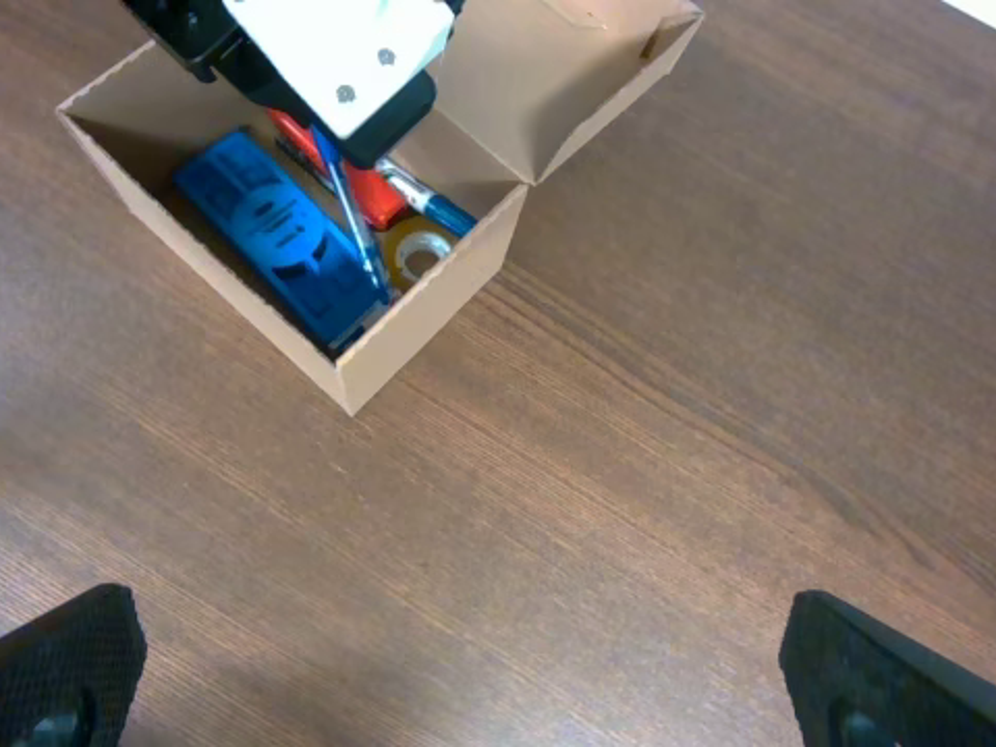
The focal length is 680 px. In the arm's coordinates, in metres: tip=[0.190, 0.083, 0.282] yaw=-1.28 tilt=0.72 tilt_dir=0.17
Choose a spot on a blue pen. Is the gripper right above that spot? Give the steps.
Blue pen: pixel (368, 245)
Where the gripper would land: (414, 579)
Gap right in the picture ~ -0.032 m
Gap up in the picture ~ 0.186 m
Picture right, in the arm's axes = (cos(yaw), sin(yaw)) = (cos(-1.28), sin(-1.28)) = (0.287, -0.958)
Picture up, in the arm's axes = (-sin(yaw), cos(yaw)) = (0.958, 0.287)
Move = gap right * picture right + gap up * picture up = -0.032 * (0.287, -0.958) + 0.186 * (0.958, 0.287) = (0.169, 0.084) m
Goal = tip + move = (0.190, 0.083) + (0.169, 0.084) = (0.359, 0.167) m
Length of the move = sqrt(0.169**2 + 0.084**2) = 0.189 m
Lined up (within 0.02 m)? 0.189 >= 0.02, so no
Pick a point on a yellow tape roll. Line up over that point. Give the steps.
Yellow tape roll: pixel (418, 241)
Where the gripper would land: (414, 579)
Gap right in the picture ~ -0.003 m
Gap up in the picture ~ 0.199 m
Picture right, in the arm's axes = (cos(yaw), sin(yaw)) = (cos(-1.28), sin(-1.28)) = (0.287, -0.958)
Picture up, in the arm's axes = (-sin(yaw), cos(yaw)) = (0.958, 0.287)
Move = gap right * picture right + gap up * picture up = -0.003 * (0.287, -0.958) + 0.199 * (0.958, 0.287) = (0.190, 0.060) m
Goal = tip + move = (0.190, 0.083) + (0.190, 0.060) = (0.380, 0.143) m
Length of the move = sqrt(0.190**2 + 0.060**2) = 0.199 m
Lined up to begin with (within 0.02 m)? 0.199 >= 0.02, so no
